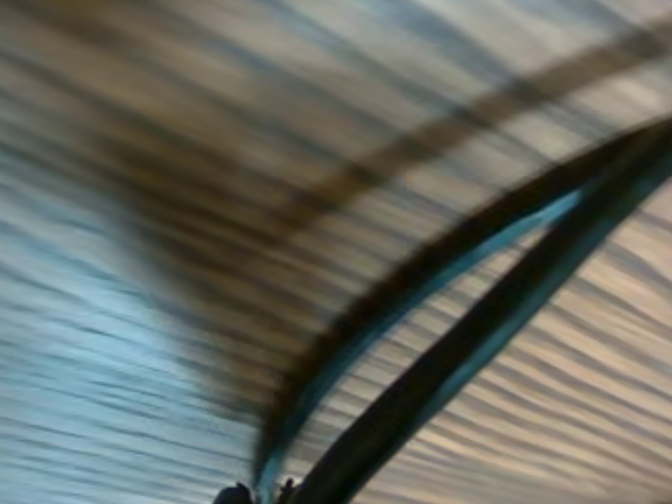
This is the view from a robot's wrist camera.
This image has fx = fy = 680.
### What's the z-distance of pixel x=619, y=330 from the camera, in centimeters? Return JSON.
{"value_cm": 10.5}

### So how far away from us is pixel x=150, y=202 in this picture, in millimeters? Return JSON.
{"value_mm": 78}

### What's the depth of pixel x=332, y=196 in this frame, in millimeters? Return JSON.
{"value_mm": 82}

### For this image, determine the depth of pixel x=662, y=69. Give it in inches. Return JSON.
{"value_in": 3.2}

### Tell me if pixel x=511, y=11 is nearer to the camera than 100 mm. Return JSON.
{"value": true}

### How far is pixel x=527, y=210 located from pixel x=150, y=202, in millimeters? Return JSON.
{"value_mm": 47}

